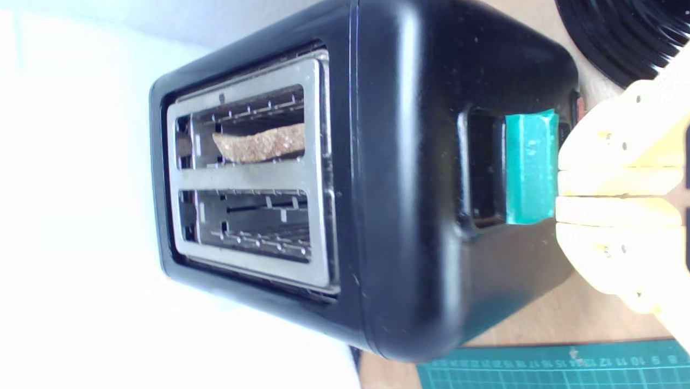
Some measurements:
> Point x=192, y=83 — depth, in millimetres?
Along the camera's viewing axis, point x=192, y=83 is 436 mm out.
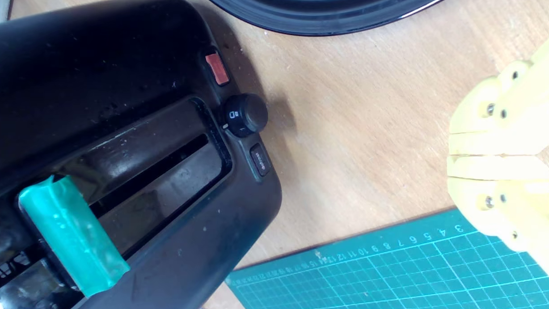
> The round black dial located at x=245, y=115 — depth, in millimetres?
Along the camera's viewing axis, the round black dial located at x=245, y=115 is 282 mm out.
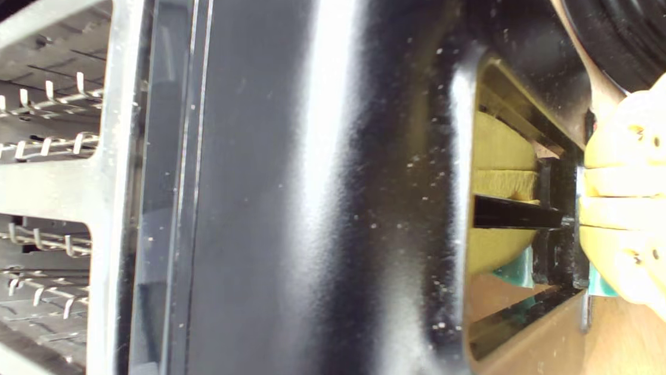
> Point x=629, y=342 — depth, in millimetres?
Along the camera's viewing axis, point x=629, y=342 is 260 mm out.
